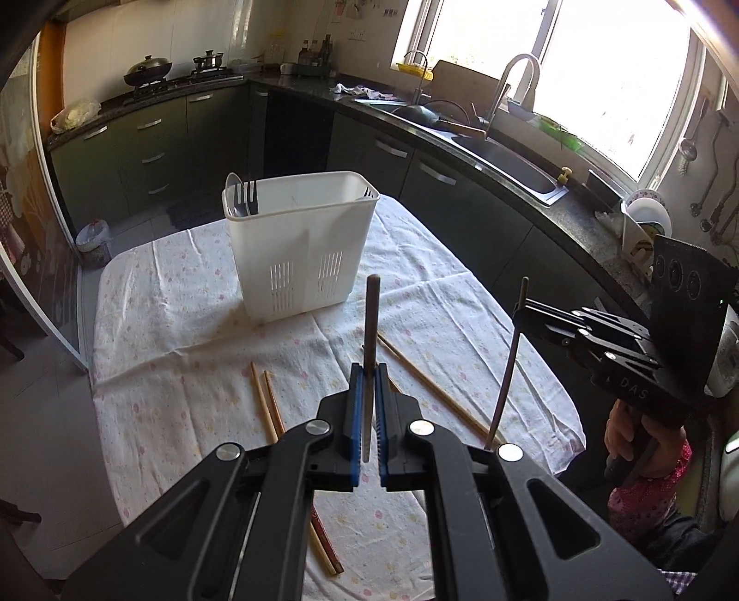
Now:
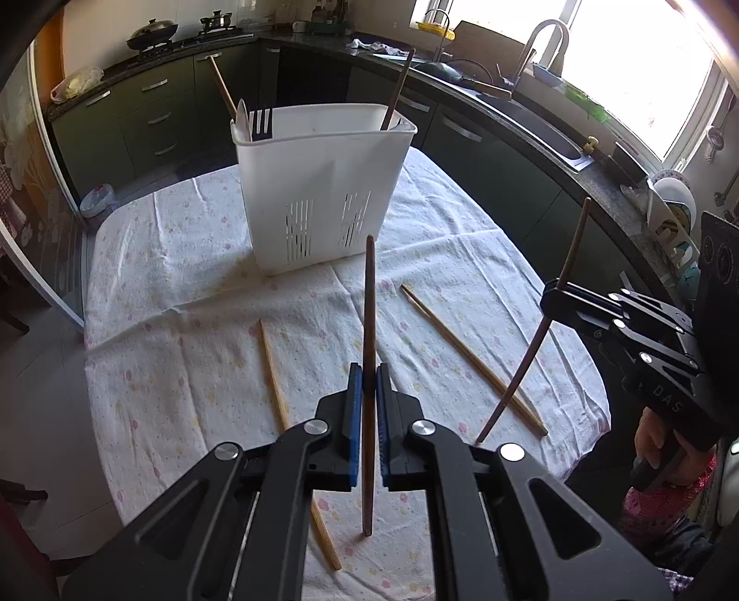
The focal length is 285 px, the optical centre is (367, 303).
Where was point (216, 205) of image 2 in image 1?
[210, 257]
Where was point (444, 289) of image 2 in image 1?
[413, 332]
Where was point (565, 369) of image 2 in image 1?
[532, 397]
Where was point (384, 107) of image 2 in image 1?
[353, 175]
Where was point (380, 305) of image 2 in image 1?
[355, 350]
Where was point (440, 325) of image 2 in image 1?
[409, 364]
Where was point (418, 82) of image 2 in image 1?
[396, 129]
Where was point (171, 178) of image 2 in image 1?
[164, 219]
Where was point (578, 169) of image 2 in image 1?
[550, 203]
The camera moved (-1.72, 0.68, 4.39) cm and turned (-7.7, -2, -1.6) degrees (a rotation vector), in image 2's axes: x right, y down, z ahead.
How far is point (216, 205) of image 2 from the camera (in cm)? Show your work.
Same point in image 1: (210, 257)
Lens distortion: too large to triangulate
Depth ≈ 33.3 cm
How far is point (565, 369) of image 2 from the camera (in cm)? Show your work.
Same point in image 1: (532, 397)
Lens distortion: too large to triangulate
Depth ≈ 30.1 cm
